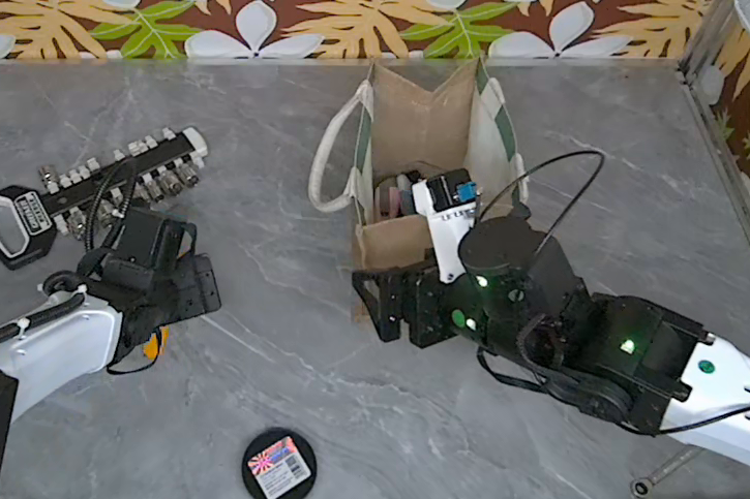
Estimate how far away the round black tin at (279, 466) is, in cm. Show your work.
True span: about 8.2 cm
Edges: (241, 466), (317, 466)
Span in the image = 317 - 241 = 76 px
Focal length: about 760 px
Depth = focal length * true span / span in the image = 760 * 8.2 / 76 = 82.0 cm
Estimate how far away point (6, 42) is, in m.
1.23
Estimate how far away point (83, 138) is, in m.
1.13
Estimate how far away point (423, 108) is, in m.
0.91
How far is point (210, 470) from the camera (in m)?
0.84
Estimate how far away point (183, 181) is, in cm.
106.5
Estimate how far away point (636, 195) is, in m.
1.07
